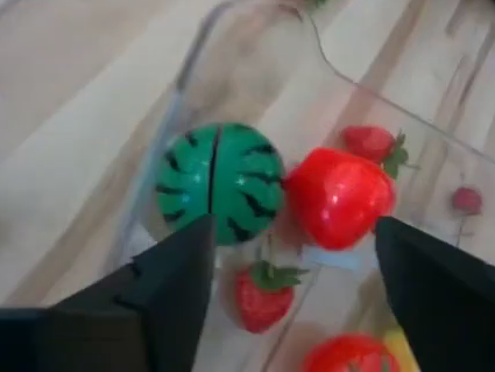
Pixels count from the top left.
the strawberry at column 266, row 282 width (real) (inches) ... 1.2
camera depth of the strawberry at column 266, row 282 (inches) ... 7.8
